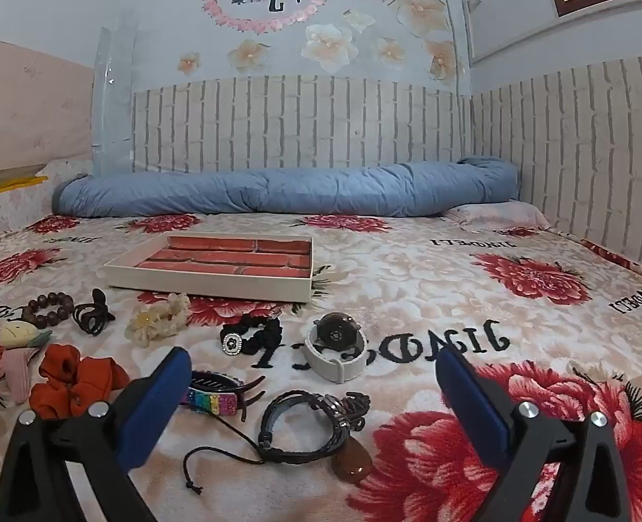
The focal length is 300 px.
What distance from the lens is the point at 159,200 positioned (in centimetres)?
95.7

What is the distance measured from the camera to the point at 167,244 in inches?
23.41

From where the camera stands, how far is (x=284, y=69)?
1.229m

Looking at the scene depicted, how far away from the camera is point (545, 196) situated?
0.882 m

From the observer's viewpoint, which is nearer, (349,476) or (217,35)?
(349,476)

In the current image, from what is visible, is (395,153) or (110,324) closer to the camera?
(110,324)

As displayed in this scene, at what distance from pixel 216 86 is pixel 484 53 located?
140.5cm

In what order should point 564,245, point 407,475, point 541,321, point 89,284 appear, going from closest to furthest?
1. point 407,475
2. point 541,321
3. point 89,284
4. point 564,245

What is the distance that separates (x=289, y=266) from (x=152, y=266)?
9.93 inches

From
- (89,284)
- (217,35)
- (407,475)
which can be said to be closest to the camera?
(407,475)

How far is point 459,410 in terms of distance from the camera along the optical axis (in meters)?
0.085

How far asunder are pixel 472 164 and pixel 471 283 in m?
0.916

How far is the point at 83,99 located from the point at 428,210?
68.63 inches

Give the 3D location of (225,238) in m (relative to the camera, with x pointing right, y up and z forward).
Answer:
(-0.202, 0.047, 0.603)

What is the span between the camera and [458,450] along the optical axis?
0.152 metres

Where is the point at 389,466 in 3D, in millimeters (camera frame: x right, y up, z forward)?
(44, -127, 148)

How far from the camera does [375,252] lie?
23.38 inches

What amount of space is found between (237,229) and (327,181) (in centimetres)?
41.6

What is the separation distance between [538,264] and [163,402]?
0.756 metres

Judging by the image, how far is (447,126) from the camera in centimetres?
136.4

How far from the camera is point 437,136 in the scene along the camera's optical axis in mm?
1381

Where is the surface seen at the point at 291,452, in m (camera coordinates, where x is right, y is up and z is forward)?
(-0.017, -0.117, 0.153)

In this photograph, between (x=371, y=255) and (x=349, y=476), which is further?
(x=371, y=255)
